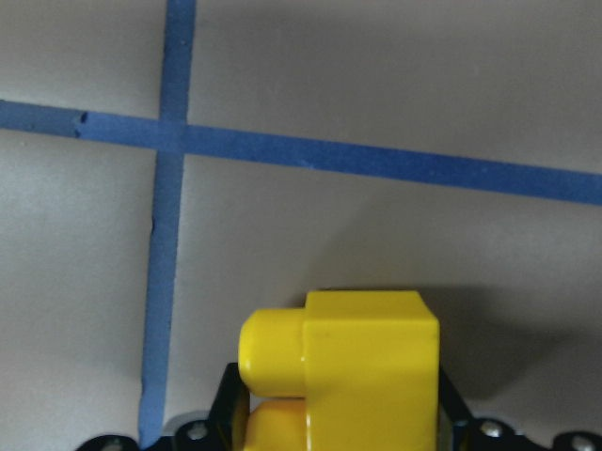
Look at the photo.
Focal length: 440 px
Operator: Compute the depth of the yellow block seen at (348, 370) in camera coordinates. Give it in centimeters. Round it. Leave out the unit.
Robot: 12
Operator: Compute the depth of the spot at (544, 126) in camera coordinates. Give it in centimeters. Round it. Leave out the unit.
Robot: 14
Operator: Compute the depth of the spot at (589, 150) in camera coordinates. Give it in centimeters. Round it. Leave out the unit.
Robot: 14
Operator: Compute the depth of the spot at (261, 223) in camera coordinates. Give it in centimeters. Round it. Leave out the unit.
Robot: 15
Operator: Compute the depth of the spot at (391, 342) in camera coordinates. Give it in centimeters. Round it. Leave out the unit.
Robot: 12
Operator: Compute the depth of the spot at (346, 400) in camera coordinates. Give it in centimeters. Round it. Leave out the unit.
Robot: 12
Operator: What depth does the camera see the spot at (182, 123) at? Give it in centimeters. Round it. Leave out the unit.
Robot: 15
